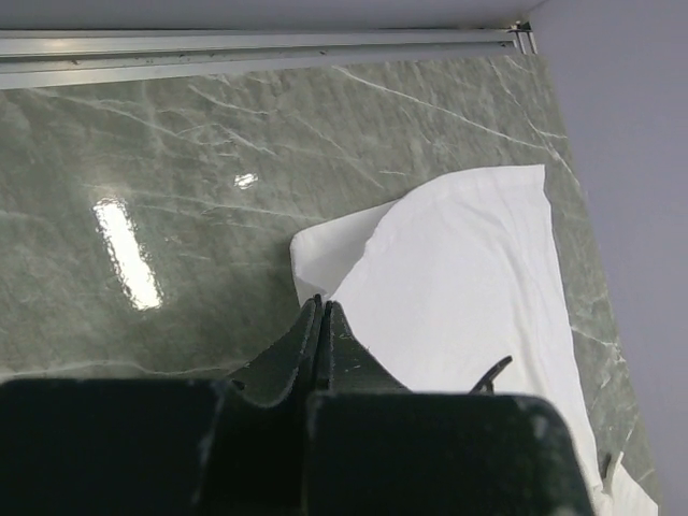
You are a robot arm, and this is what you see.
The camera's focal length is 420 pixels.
In this photo, of the spot at column 570, row 124 and the spot at column 503, row 209, the more distant one is the spot at column 570, row 124.
Measured from the camera, the spot at column 108, row 167 is 9.3 inches away.
Looking through the camera, the spot at column 90, row 172 is about 9.1 inches away.
The spot at column 71, row 61 lies at a distance from the spot at column 98, row 239 of about 4.1 inches.
Relative to the camera, the spot at column 328, row 126 sits at a depth of 13.0 inches.
